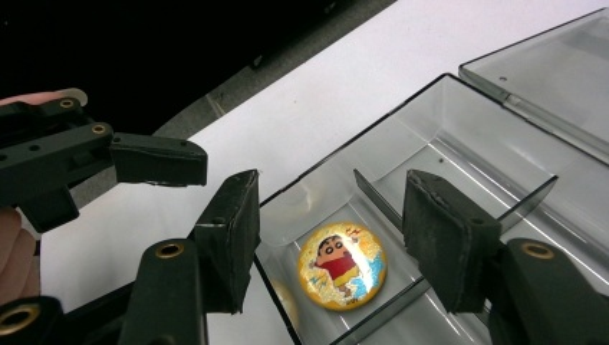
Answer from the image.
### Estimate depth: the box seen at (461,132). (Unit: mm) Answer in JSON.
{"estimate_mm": 166}

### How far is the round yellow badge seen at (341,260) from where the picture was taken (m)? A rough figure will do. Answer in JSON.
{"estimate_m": 0.15}

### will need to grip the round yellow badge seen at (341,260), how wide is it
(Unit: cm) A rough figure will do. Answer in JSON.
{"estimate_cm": 4}

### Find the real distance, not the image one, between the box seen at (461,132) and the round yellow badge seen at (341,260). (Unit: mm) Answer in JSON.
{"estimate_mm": 93}

